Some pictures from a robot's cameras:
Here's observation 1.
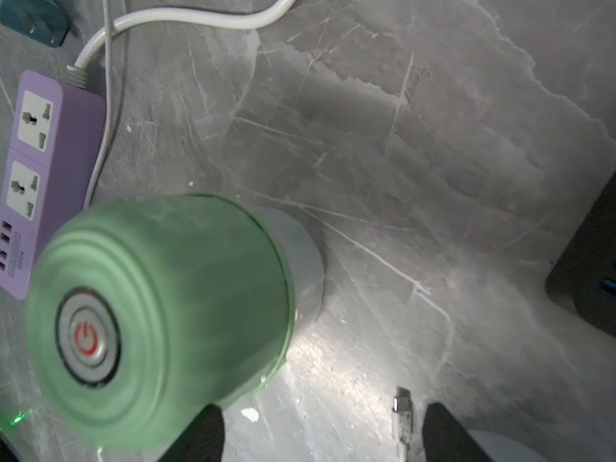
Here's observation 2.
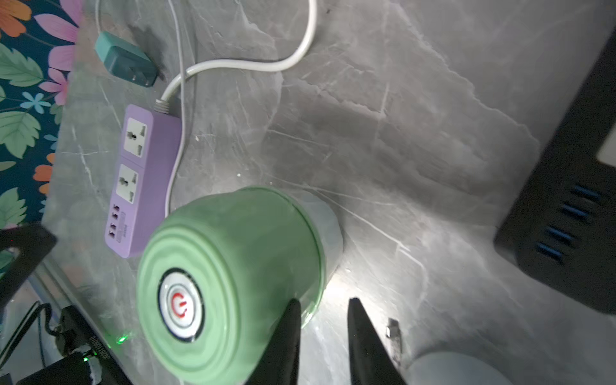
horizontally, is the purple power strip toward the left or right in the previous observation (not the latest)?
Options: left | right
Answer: left
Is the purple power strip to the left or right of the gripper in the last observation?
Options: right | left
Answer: left
